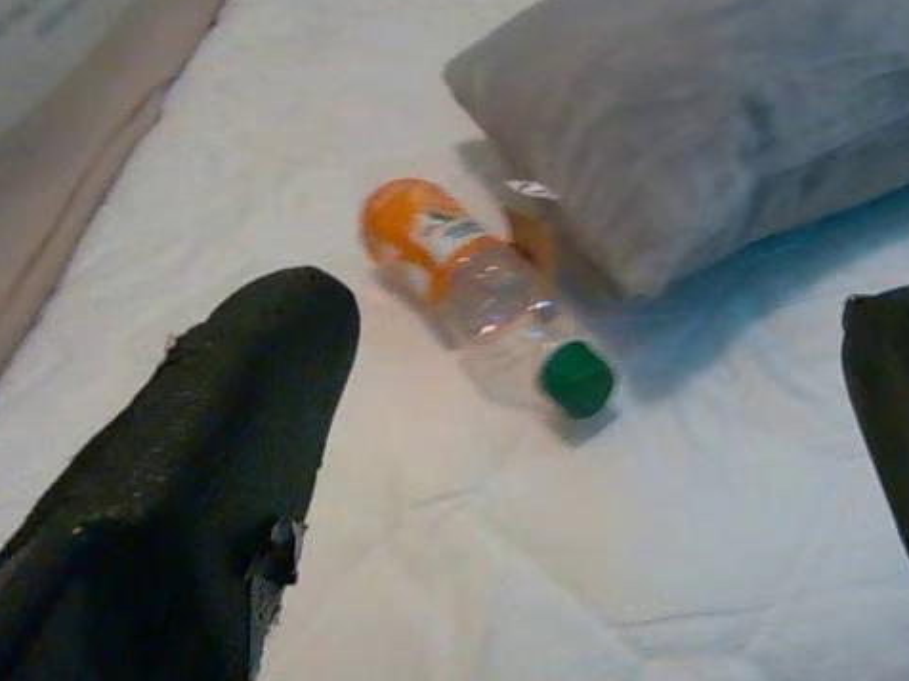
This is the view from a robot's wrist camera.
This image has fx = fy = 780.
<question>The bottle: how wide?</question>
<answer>5.5cm</answer>
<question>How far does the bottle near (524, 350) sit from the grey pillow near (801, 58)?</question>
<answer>18.6cm</answer>
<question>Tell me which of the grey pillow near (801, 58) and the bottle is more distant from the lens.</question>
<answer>the bottle</answer>
